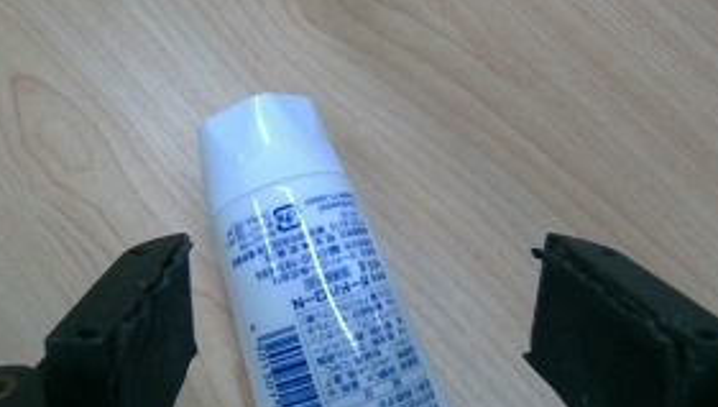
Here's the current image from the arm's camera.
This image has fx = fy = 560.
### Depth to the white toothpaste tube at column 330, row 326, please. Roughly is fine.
127 millimetres

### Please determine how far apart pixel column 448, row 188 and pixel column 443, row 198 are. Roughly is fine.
4 millimetres

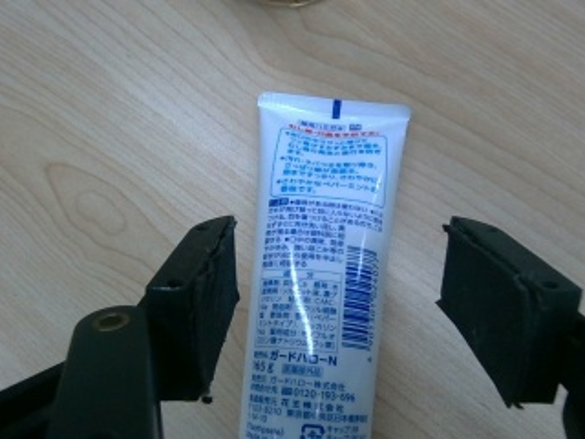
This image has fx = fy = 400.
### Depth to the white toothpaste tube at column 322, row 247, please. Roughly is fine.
130 millimetres

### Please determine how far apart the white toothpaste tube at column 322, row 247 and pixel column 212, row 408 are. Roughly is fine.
72 millimetres

